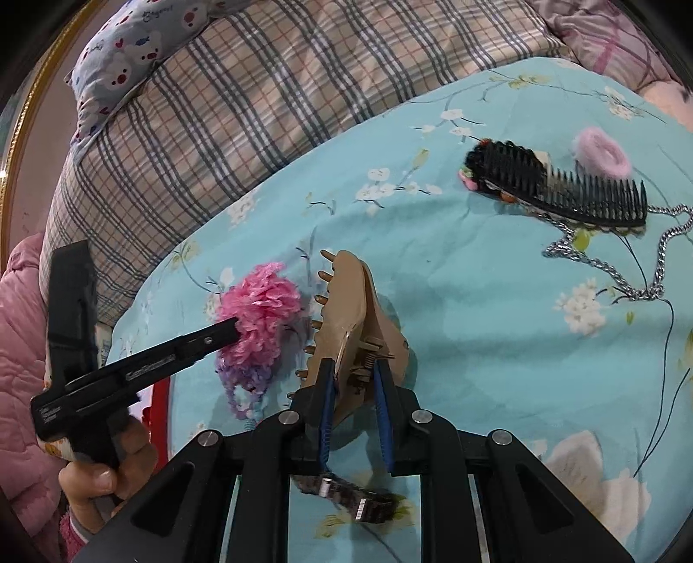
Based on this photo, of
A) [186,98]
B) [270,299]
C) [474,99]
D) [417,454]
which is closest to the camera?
[417,454]

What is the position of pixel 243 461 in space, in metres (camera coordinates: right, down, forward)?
(-0.031, 0.047, 0.061)

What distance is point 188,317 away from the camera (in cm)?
34.1

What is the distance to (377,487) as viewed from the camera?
12.3 cm

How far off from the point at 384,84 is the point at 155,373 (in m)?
0.431

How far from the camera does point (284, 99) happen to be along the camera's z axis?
1.004 feet

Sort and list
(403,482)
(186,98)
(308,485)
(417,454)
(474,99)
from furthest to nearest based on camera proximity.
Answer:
(186,98), (474,99), (308,485), (403,482), (417,454)

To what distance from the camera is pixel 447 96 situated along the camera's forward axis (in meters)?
0.253

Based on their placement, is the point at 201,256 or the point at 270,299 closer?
the point at 270,299

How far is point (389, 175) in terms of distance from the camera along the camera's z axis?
0.762ft

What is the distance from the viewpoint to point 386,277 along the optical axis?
7.53 inches

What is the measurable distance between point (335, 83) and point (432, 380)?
399 mm

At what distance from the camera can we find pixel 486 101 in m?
0.213

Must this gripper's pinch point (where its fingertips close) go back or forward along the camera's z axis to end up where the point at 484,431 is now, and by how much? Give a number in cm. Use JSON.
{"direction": "back", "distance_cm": 2.1}

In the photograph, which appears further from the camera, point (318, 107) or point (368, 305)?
point (318, 107)

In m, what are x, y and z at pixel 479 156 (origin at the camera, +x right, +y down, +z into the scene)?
(0.097, -0.107, 0.166)

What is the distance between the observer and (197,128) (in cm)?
30.3

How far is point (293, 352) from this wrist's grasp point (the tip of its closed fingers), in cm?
10.6

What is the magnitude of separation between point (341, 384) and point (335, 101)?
15.03 inches

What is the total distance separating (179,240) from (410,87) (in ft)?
1.556

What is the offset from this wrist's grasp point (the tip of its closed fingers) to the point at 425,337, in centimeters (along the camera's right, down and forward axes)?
(4.2, -1.3, 2.2)

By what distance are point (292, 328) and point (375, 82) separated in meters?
0.361

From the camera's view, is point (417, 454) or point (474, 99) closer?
point (417, 454)

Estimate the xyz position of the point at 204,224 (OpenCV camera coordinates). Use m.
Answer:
(-0.258, -0.128, 0.406)

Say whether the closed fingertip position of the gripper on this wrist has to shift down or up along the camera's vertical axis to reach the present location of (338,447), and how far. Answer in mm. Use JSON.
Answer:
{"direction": "down", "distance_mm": 60}

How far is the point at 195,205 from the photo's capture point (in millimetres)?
372

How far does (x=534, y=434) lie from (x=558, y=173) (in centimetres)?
17.4
